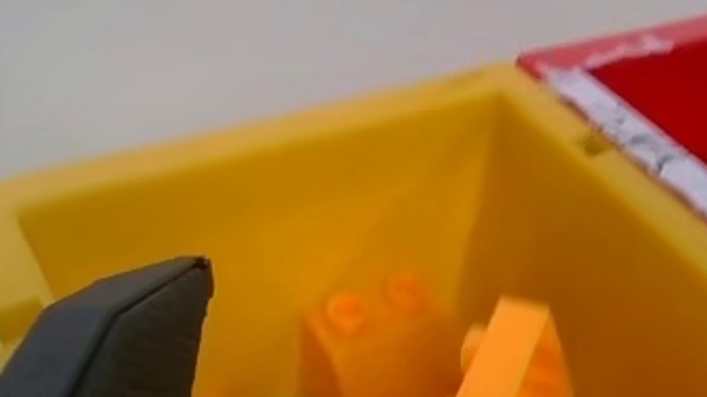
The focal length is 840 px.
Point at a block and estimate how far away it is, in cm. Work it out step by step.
Pixel: (376, 351)
Endpoints: (300, 384), (447, 323)
Size in pixels = √((447 − 300)² + (384 − 323)²) = 159 px
Actual size ≈ 3.6 cm
Distance = focal length × actual size ÷ size in pixels = 840 × 3.6 ÷ 159 = 19.0 cm
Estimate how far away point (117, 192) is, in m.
0.148
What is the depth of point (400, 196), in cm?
18.2
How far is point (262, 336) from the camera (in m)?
0.182
